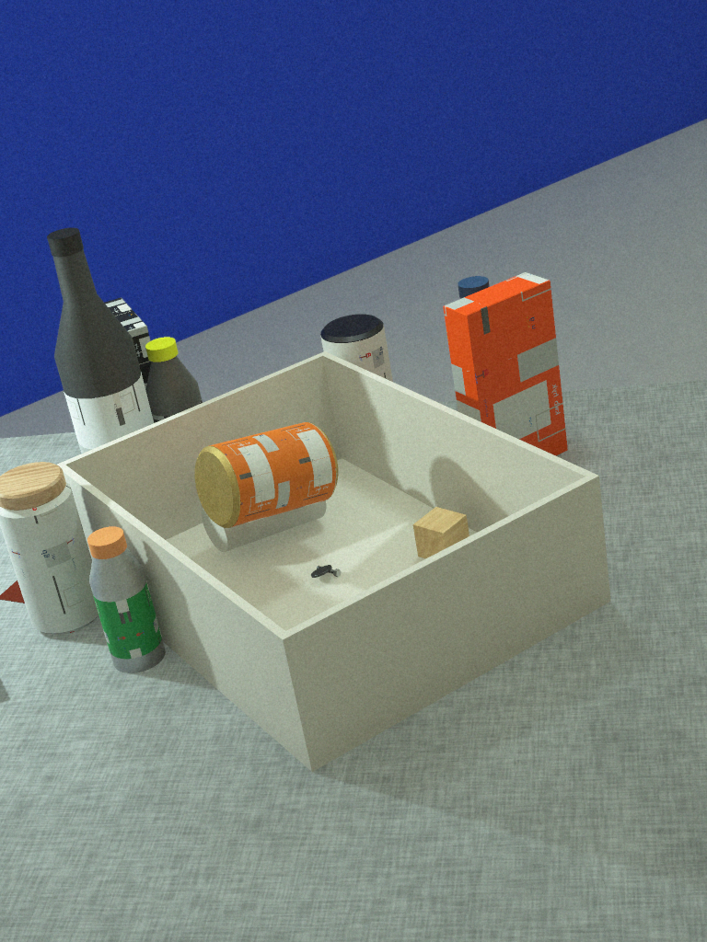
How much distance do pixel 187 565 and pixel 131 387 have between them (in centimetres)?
30.7

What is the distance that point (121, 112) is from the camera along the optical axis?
3.85 meters

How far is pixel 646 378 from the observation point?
347.5 centimetres

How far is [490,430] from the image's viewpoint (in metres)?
1.25

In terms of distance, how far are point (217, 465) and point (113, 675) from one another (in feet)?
0.65

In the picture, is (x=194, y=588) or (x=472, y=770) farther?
(x=194, y=588)

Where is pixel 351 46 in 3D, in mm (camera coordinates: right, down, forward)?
(-7, -1233, 4226)

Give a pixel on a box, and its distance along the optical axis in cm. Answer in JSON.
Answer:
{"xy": [509, 361], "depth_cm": 136.8}

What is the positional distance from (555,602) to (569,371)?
246.2cm

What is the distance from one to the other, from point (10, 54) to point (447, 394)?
137.9 cm

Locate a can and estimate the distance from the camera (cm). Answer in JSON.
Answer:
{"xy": [265, 474], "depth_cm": 125.9}

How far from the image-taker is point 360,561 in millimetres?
1322

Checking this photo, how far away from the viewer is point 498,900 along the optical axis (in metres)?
0.94

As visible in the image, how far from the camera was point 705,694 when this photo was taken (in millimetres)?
1085

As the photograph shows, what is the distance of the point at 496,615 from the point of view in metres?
1.14

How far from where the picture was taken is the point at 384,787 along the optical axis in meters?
1.05

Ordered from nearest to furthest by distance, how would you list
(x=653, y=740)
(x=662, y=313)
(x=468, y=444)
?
(x=653, y=740) → (x=468, y=444) → (x=662, y=313)

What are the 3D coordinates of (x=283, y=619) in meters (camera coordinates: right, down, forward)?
(-0.060, 0.128, 1.258)

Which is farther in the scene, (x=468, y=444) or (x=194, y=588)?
(x=468, y=444)
